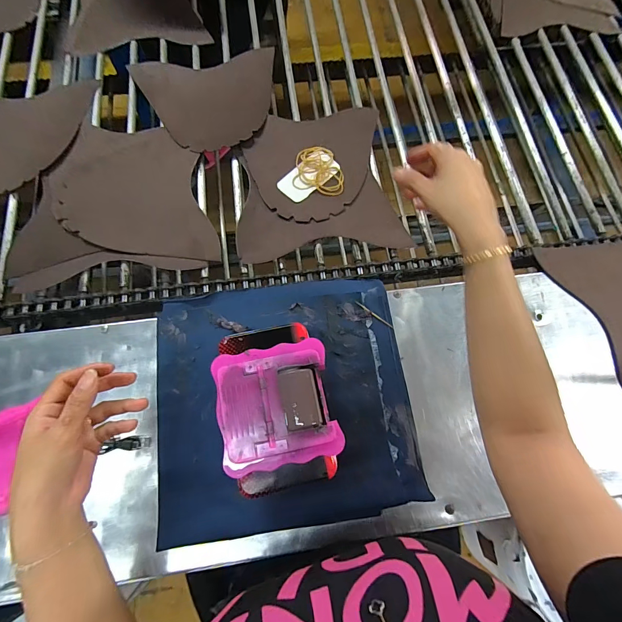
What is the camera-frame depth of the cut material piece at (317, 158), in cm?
58.0
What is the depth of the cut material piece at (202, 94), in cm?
61.8
